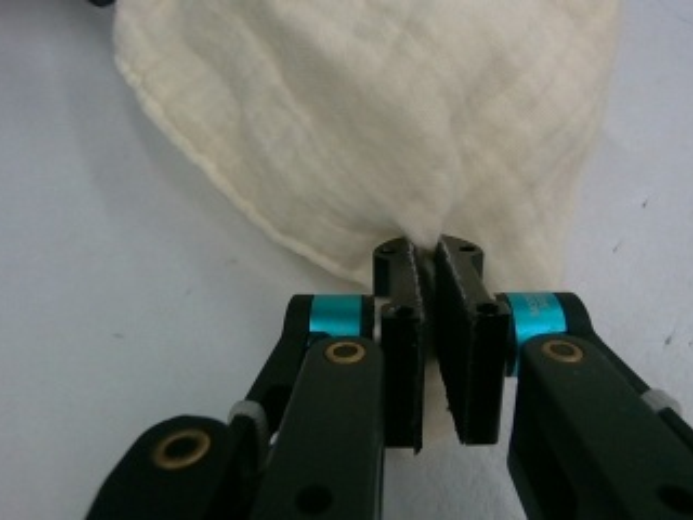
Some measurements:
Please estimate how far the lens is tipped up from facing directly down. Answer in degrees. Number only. 29
